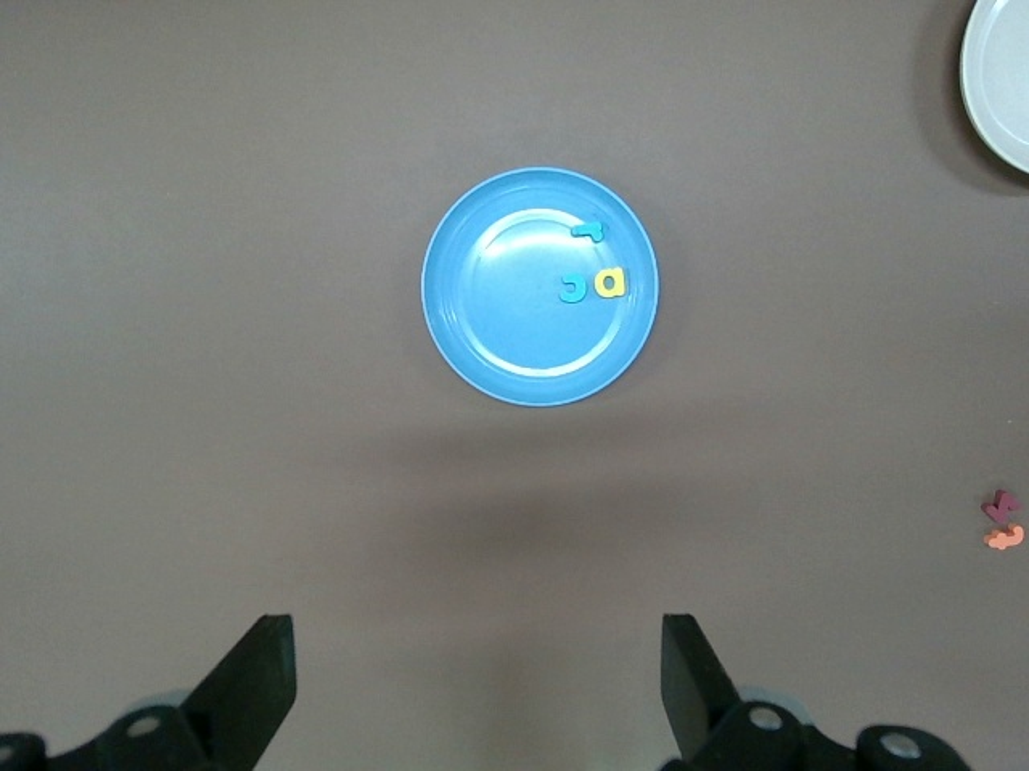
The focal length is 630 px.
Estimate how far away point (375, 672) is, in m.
0.615
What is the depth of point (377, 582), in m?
0.598
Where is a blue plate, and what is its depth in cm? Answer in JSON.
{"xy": [541, 265], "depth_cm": 53.6}
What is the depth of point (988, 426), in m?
0.547
